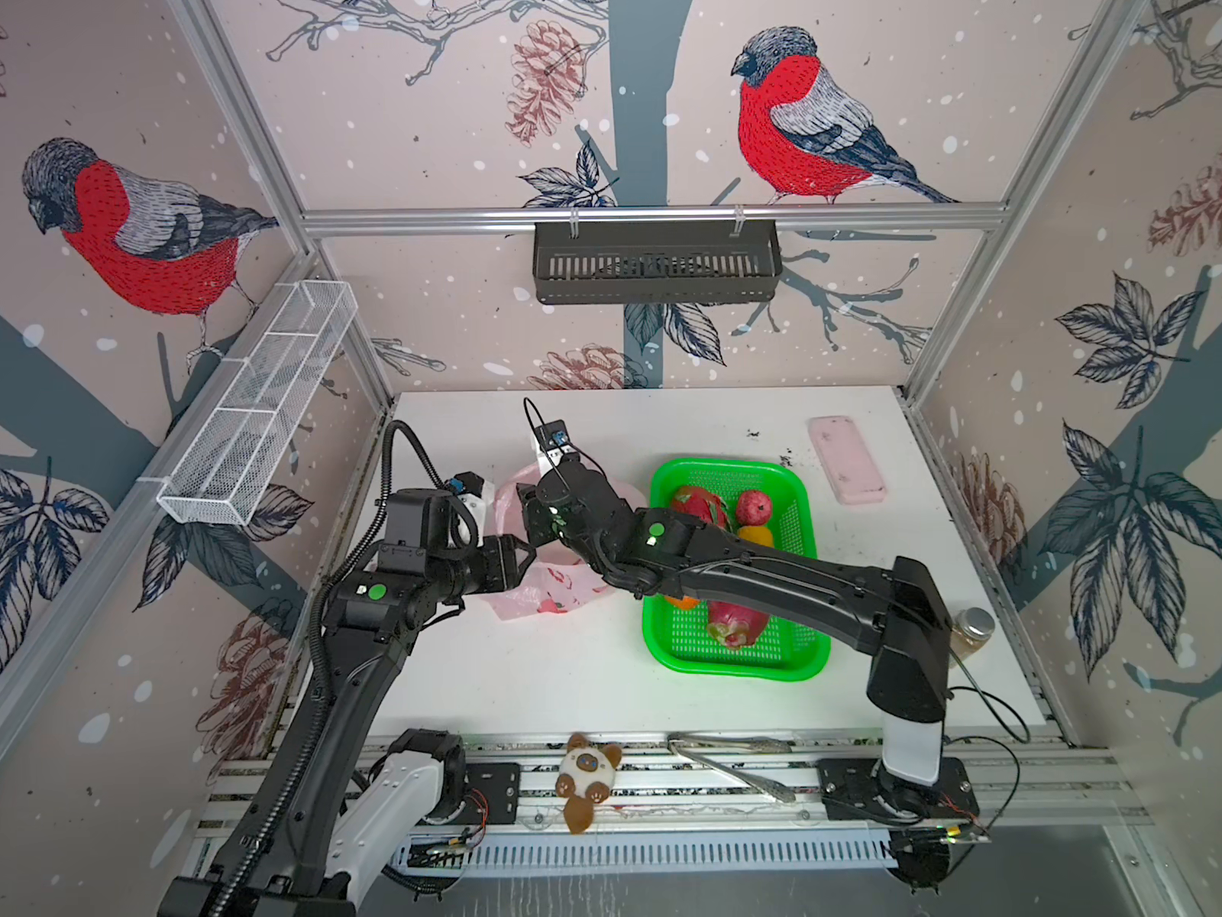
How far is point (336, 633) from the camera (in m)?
0.486
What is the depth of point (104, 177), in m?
0.630
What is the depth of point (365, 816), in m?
0.524
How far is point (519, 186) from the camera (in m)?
0.946
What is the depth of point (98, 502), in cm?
61.2
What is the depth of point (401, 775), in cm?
59.6
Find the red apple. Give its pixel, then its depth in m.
(754, 506), 0.972 m
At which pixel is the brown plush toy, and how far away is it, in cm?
(586, 772), 73.6 cm
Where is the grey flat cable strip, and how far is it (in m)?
(682, 742), 0.799 m
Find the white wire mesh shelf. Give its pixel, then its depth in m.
(267, 385), 0.827 m
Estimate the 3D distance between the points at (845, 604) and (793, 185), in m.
0.762
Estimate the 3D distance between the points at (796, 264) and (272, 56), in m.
0.905
